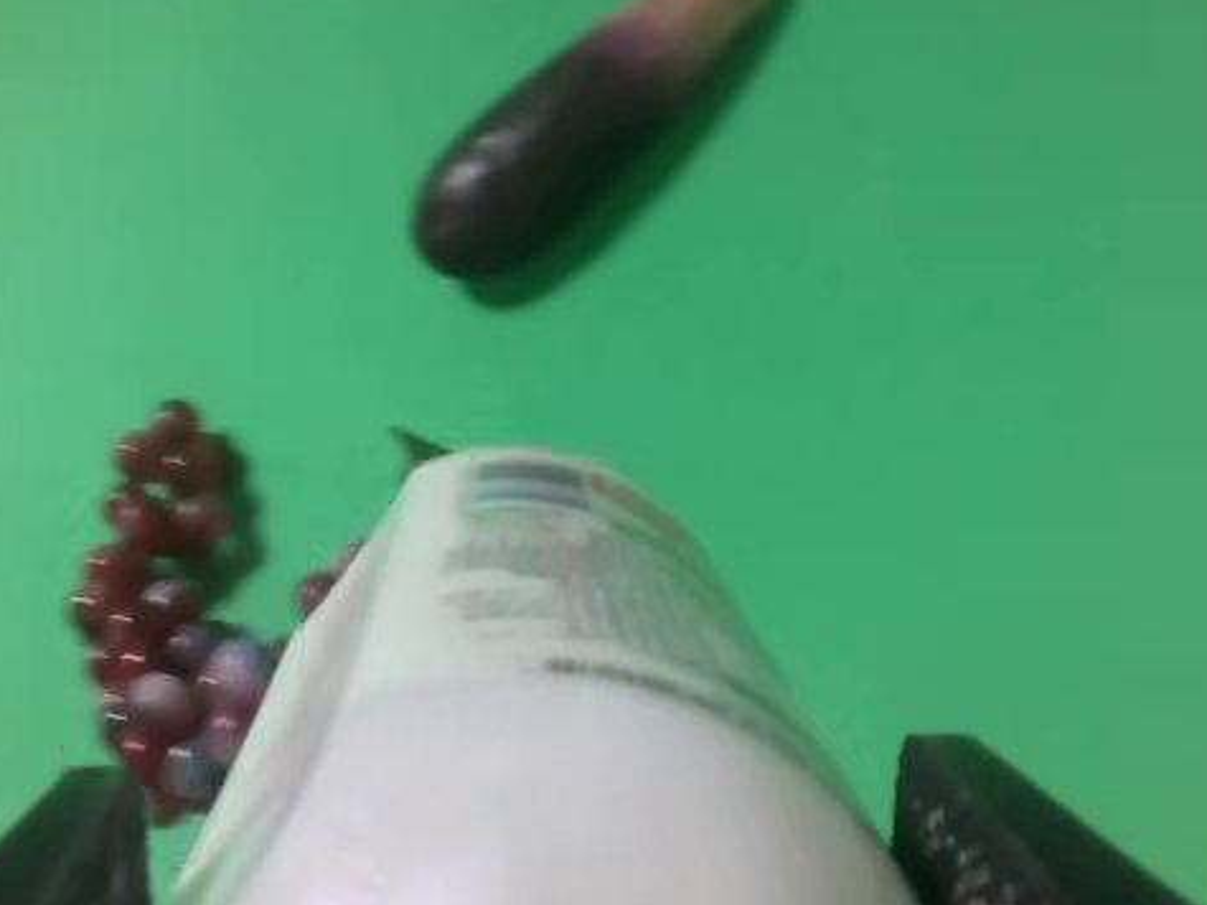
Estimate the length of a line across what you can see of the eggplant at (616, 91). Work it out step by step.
Real span ≈ 4.1 cm
Edges: (574, 44), (656, 137)
Apparent span = √((656 - 574)² + (137 - 44)²) = 124 px
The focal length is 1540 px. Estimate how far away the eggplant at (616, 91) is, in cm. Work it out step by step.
Depth = focal length × real span / apparent span = 1540 × 4.1 / 124 = 50.9 cm
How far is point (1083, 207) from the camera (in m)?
0.449
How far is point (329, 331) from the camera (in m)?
0.582
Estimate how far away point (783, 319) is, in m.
0.484
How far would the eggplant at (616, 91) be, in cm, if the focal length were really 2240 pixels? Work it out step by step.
Depth = focal length × real span / apparent span = 2240 × 4.1 / 124 = 74.1 cm
